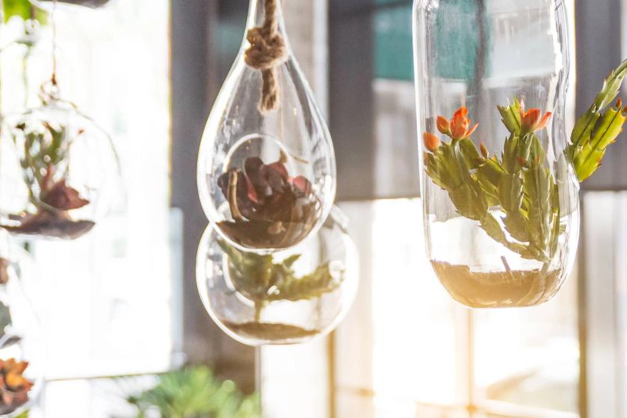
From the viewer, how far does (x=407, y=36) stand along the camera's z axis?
16.7 ft

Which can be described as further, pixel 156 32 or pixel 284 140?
pixel 156 32

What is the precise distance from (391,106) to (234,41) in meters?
0.93

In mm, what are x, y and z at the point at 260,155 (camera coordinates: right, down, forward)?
(-34, -35, 822)

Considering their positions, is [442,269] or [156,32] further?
[156,32]

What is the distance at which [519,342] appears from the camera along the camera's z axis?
15.4ft

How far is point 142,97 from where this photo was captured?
5.69 m

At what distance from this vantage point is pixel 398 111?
521cm

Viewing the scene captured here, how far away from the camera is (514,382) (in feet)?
15.5

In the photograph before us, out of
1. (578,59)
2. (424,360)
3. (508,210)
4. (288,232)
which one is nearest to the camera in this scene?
(508,210)

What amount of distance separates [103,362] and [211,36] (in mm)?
1530

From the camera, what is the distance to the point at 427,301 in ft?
17.2

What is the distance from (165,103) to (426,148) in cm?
504

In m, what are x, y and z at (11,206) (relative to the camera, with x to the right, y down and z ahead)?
(-0.30, 0.00, 1.31)

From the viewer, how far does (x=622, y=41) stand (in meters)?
4.07

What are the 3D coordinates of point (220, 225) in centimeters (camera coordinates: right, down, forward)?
(-6, 1, 84)

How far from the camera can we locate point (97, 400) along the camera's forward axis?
548 centimetres

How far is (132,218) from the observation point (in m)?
5.62

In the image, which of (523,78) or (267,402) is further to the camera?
(267,402)

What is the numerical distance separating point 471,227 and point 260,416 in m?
4.64

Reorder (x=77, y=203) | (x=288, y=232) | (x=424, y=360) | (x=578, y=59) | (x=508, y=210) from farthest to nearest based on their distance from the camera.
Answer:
(x=424, y=360), (x=578, y=59), (x=77, y=203), (x=288, y=232), (x=508, y=210)

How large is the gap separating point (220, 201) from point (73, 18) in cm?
479

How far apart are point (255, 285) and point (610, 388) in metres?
3.52
